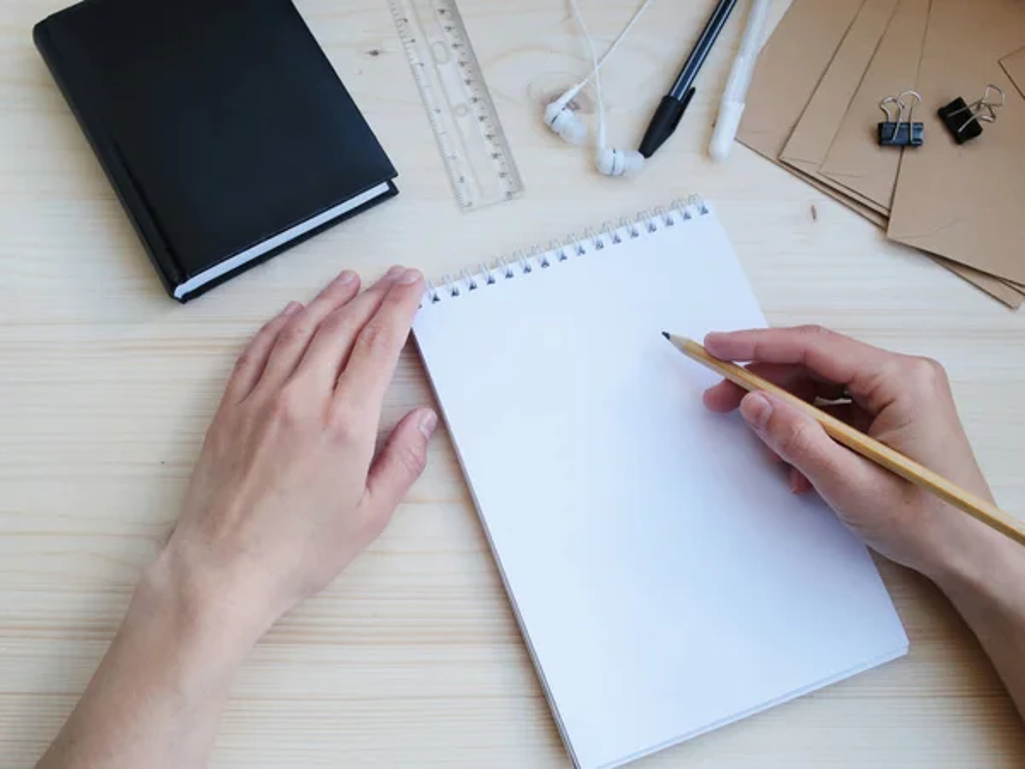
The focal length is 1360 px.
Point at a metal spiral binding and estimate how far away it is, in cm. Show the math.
Pixel: (568, 250)
Edge pixels: (424, 298), (704, 202)
Apparent size = sqrt((704 - 424)**2 + (298 - 202)**2) = 296 px
Actual size ~ 14.0 cm
Depth = focal length * actual size / apparent size = 1360 * 14.0 / 296 = 64.3 cm
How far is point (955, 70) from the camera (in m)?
0.675
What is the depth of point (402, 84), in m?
0.668
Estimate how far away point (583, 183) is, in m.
0.662
